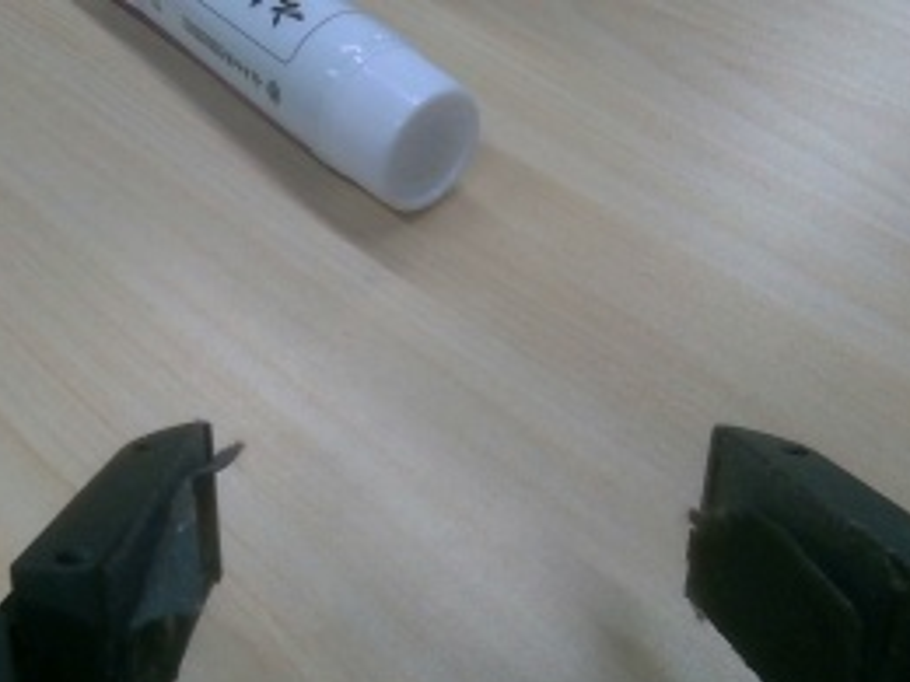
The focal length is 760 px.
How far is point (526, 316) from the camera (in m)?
0.159
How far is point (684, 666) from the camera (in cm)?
12.4
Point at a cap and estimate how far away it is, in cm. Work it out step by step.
Pixel: (400, 124)
Opposite edges: (333, 81), (463, 170)
Apparent size = sqrt((463 - 333)^2 + (170 - 81)^2) = 158 px
Real size ≈ 3.3 cm
Depth = focal length * real size / apparent size = 760 * 3.3 / 158 = 15.9 cm
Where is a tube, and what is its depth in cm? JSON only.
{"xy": [323, 68], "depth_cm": 15.4}
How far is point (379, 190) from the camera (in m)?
0.162
